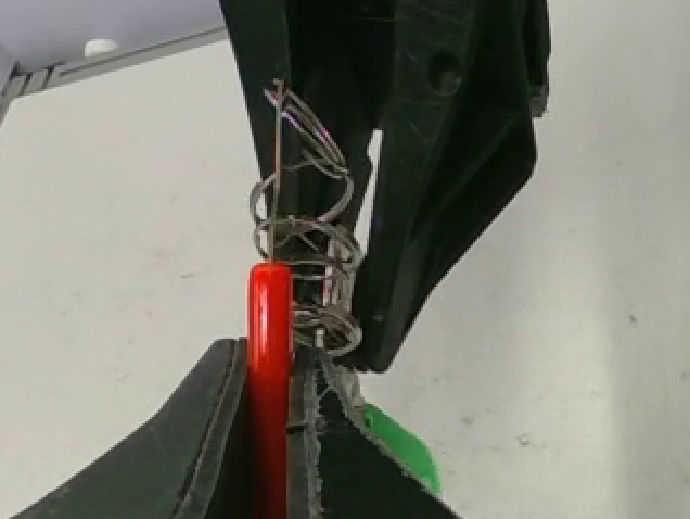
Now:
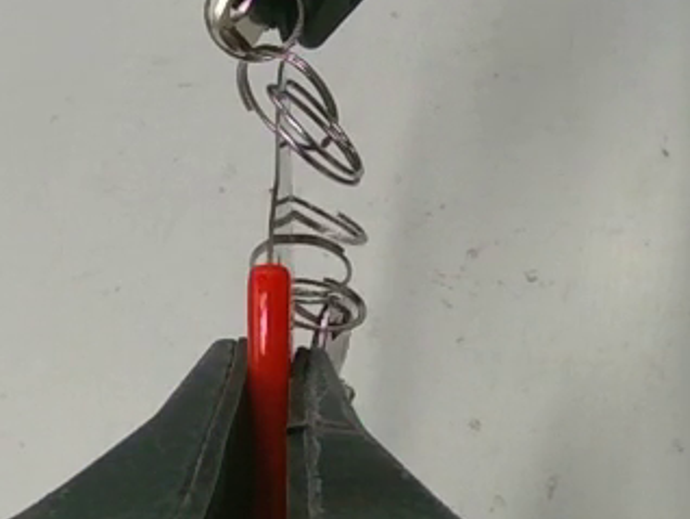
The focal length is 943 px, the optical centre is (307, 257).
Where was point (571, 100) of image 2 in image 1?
[543, 274]
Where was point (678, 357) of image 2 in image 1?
[665, 509]
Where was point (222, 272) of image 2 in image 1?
hidden
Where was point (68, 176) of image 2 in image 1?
[81, 366]
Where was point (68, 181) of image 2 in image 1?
[81, 370]
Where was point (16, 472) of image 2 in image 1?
out of view
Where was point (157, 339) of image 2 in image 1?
out of view
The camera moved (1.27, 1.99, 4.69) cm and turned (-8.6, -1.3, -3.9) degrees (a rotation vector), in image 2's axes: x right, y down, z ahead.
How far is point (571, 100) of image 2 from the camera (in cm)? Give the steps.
Match in image 1: (543, 274)
Lens distortion: small
Without the rotation = (543, 274) rotated by (8.6, 1.3, 3.9) degrees = (571, 149)
Disparity in y = 149 - 100 = 49 px
Pixels from centre = 149 - 257 = -108 px
Depth = (focal length × move down - pixels from centre × move ahead) / disparity = (943 × 1.99 - (-108) × 4.69) / 49 = (1876.57 - (-506.52)) / 49 = 2383.09 / 49 = 48.6 cm
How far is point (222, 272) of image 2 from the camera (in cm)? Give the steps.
Match in image 1: hidden, so can't triangulate
Depth by eye ≈ 53.7 cm
